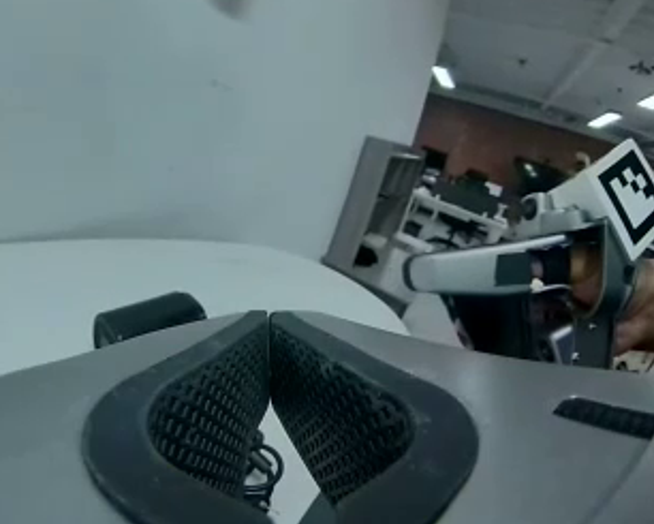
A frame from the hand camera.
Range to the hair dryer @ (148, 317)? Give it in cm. Roughly 32.0 cm from the viewpoint.
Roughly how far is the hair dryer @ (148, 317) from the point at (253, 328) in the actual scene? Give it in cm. Approximately 27.7 cm.
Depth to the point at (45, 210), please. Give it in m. The point at (45, 210) sits about 0.400 m away.
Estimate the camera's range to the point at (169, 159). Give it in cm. 56.6 cm from the camera.
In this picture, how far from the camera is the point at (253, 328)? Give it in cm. I'd estimate 10.1 cm.
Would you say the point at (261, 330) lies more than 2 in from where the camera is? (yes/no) yes
